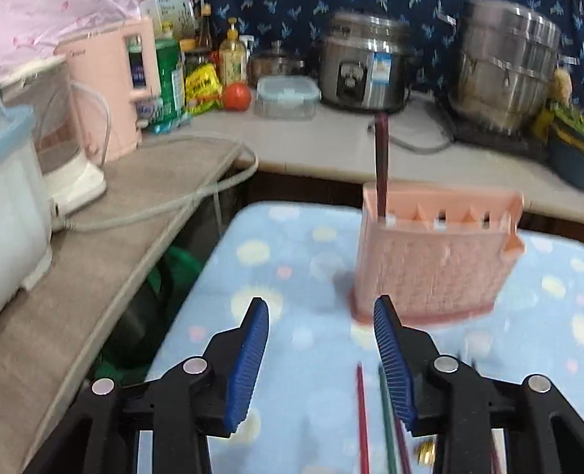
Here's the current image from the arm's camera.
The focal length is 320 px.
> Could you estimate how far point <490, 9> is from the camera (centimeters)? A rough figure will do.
About 47 cm.
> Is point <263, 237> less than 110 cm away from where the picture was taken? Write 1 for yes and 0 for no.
1
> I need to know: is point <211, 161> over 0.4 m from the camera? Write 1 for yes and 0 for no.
1
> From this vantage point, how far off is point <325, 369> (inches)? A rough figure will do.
About 12 in.
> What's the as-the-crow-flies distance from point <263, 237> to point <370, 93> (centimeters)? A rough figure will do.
About 50 cm.
